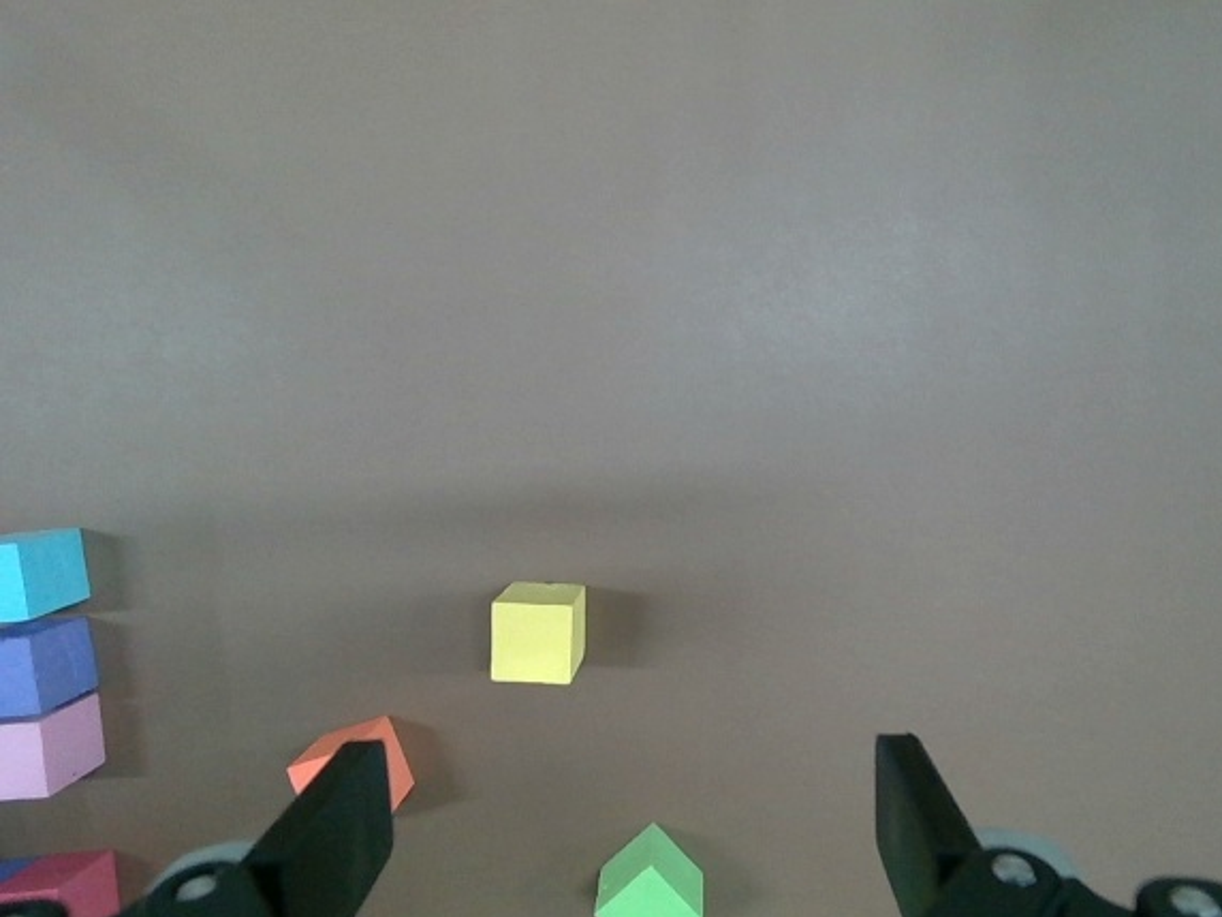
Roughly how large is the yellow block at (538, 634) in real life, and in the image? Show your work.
Actual span ≈ 7.3 cm
Opposite edges: (538, 584), (538, 682)
Apparent span = 682 − 584 = 98 px
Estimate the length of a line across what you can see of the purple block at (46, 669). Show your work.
Actual span ≈ 6.8 cm
Opposite edges: (42, 621), (50, 710)
Apparent span = √((50 − 42)² + (710 − 621)²) = 89 px
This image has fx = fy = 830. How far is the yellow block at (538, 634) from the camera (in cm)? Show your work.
Distance from the camera = focal length × actual span / apparent span = 830 × 7.3 / 98 = 61.8 cm
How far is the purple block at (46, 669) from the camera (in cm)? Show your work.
Distance from the camera = focal length × actual span / apparent span = 830 × 6.8 / 89 = 63.4 cm
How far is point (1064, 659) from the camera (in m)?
0.648
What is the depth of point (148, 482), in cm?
66.3
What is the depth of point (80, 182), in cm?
64.3
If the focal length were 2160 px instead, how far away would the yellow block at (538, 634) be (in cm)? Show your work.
Distance from the camera = focal length × actual span / apparent span = 2160 × 7.3 / 98 = 160.9 cm
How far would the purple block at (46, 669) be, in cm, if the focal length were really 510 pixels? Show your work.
Distance from the camera = focal length × actual span / apparent span = 510 × 6.8 / 89 = 39.0 cm
